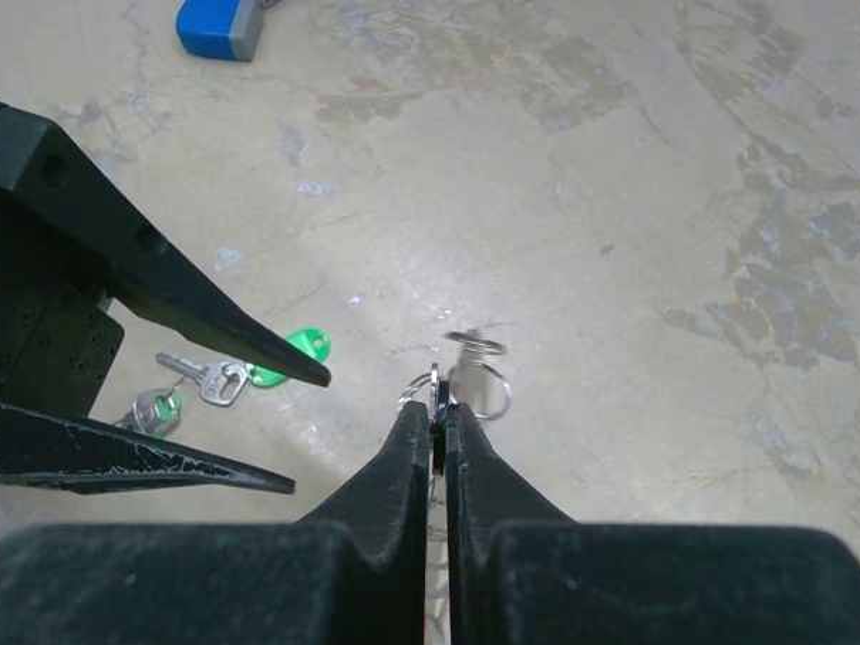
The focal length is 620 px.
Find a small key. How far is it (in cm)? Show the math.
Pixel: (155, 415)
Edges: (133, 404), (180, 416)
Size in pixels = √((180 − 133)² + (416 − 404)²) = 49 px
Actual size ≈ 2.6 cm
Depth = focal length × actual size / size in pixels = 620 × 2.6 / 49 = 32.9 cm
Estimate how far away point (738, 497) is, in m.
0.324
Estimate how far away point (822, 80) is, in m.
0.448
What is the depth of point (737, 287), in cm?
37.5
